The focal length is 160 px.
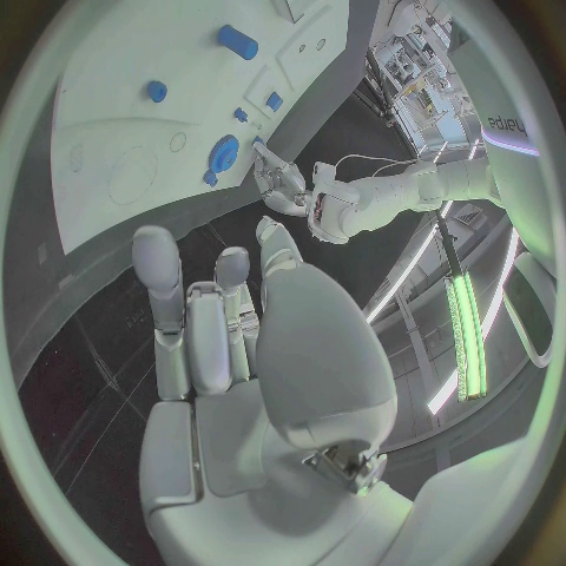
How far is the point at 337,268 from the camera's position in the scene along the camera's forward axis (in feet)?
3.559

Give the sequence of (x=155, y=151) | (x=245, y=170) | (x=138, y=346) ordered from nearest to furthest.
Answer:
(x=155, y=151), (x=245, y=170), (x=138, y=346)

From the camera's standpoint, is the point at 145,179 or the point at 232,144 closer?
the point at 145,179

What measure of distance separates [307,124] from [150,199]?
19.80 inches

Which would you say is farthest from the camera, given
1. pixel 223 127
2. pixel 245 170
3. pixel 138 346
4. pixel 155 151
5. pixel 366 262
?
pixel 366 262

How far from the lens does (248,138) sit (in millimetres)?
261

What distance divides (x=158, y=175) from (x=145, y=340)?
62.3 cm

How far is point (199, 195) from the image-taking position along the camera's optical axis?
27.5 centimetres

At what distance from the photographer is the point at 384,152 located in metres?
0.572

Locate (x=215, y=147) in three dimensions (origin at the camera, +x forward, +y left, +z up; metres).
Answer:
(0.203, 0.098, 0.170)

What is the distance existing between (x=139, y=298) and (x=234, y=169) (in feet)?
2.004

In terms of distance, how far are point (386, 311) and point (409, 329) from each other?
2.645 ft

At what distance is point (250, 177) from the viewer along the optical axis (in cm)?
42.7

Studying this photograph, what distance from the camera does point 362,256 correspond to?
109.5 cm

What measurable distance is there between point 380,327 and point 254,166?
3.181m

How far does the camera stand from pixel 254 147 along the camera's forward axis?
0.981 feet

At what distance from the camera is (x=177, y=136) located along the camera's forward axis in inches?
5.21

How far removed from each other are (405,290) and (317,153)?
3267 millimetres

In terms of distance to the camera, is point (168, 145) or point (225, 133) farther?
point (225, 133)

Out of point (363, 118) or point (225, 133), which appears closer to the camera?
point (225, 133)

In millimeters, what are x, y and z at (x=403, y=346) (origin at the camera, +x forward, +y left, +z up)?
(2058, -2086, -838)

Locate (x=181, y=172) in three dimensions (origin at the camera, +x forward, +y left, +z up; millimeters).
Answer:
(183, 140, 128)

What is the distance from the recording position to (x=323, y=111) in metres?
0.425
